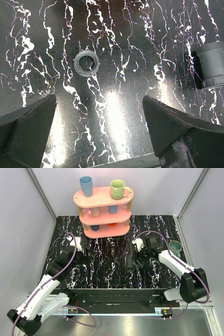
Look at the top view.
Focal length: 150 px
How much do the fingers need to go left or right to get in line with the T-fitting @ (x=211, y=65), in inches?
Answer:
Right 9.9 in.
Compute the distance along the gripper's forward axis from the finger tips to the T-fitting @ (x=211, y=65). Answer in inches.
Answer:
Approx. 6.3 in.
